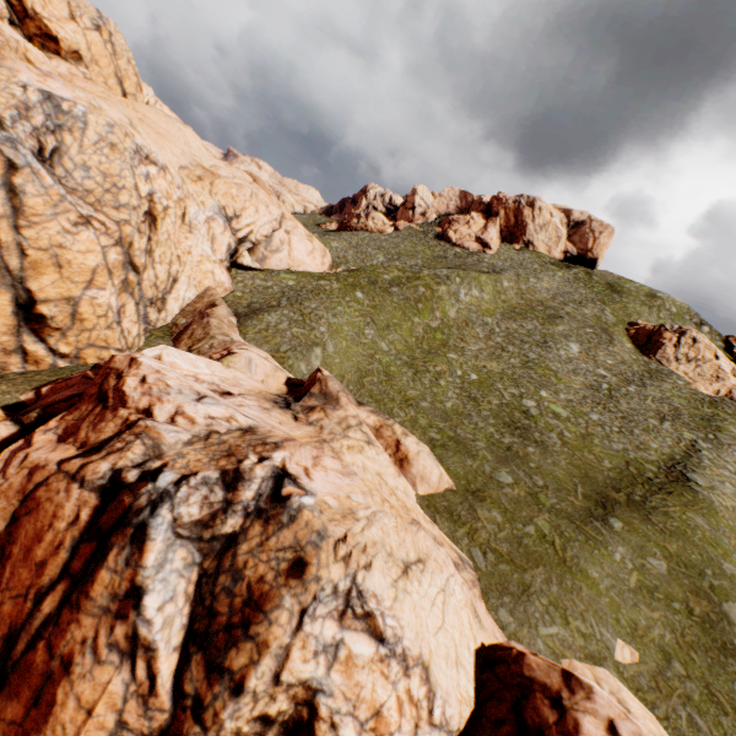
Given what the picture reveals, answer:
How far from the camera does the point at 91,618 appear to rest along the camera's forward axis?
9369mm

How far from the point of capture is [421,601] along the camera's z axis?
35.8ft

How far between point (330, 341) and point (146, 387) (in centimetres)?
1953

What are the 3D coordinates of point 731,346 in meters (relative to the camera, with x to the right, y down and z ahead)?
(62.23, -3.69, 66.90)

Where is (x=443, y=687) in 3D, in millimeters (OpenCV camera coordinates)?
(1951, 8239, 10120)

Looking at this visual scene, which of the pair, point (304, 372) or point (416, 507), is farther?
point (304, 372)

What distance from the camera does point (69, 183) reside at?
71.9 ft

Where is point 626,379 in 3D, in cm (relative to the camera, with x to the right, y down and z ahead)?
(3014, 135, 4567)

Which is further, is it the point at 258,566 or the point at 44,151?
the point at 44,151

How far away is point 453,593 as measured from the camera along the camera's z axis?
12305mm

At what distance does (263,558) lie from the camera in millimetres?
10410

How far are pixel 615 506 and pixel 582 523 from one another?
4013 millimetres

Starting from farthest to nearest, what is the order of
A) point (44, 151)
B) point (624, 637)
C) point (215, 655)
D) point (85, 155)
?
point (85, 155)
point (44, 151)
point (624, 637)
point (215, 655)

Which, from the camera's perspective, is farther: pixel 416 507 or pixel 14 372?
pixel 14 372

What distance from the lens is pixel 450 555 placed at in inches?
697

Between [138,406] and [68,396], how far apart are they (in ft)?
20.7

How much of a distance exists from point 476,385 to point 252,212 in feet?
91.9

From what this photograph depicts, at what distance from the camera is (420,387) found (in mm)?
34703

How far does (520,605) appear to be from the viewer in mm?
16792

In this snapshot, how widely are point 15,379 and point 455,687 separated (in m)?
25.2

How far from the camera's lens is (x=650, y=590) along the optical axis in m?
19.4

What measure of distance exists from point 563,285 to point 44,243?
72.1 meters

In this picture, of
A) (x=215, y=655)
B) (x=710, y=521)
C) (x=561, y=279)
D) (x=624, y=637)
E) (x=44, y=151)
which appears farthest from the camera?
(x=561, y=279)
